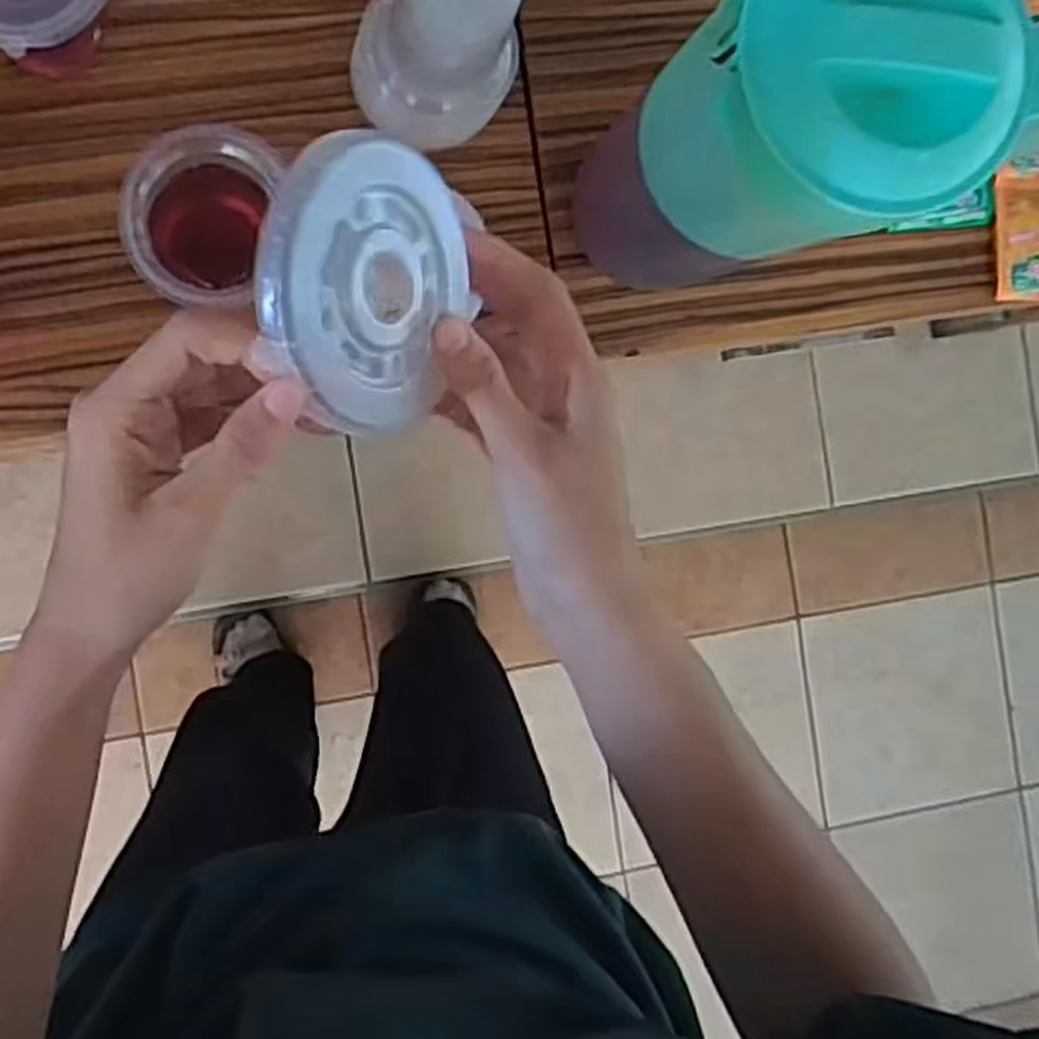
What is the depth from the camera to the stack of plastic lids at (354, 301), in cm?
31.4
